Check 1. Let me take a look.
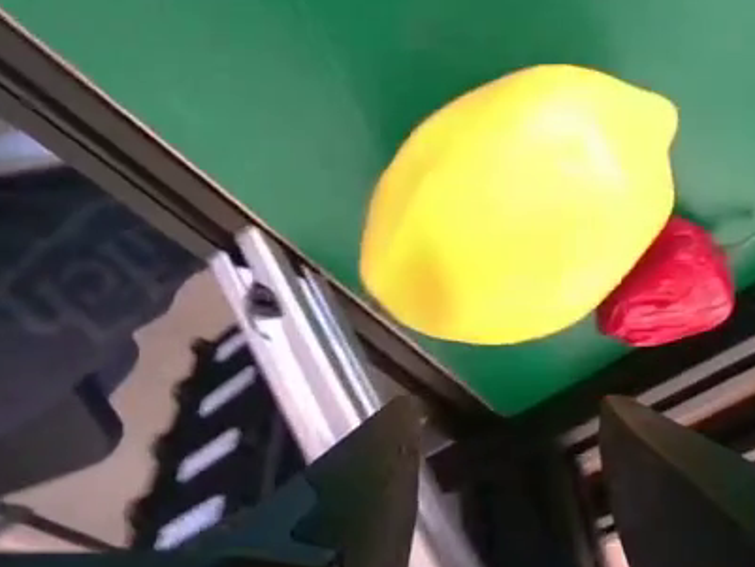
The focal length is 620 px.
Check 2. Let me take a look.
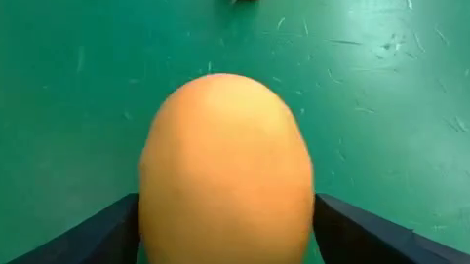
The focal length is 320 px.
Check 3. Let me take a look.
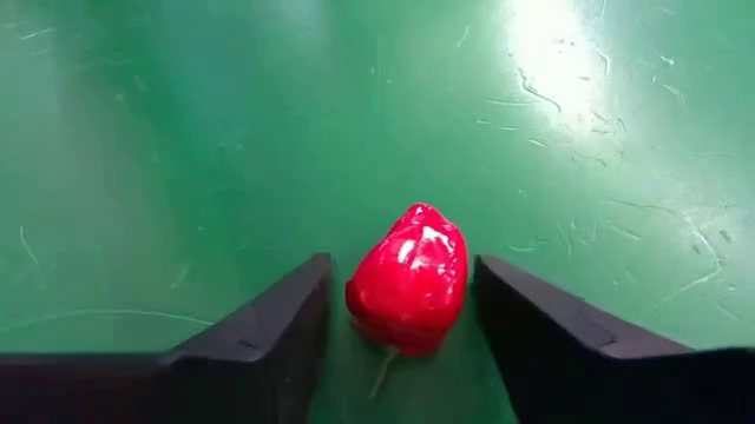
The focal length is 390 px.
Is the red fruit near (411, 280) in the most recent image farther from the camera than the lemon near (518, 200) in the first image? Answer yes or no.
no
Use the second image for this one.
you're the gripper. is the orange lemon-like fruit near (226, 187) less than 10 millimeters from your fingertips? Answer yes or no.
no
